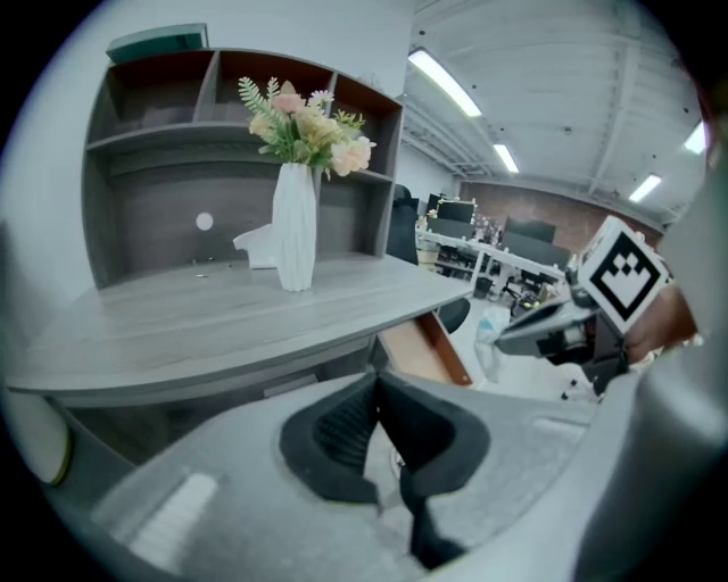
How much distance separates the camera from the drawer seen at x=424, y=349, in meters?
0.418 metres
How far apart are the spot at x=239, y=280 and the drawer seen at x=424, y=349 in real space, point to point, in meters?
0.459 metres
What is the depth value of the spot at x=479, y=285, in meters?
2.278 metres
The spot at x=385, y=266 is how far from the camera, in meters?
0.519 metres
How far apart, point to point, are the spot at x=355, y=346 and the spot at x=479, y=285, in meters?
2.555 metres
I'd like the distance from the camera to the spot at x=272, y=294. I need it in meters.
0.268 metres
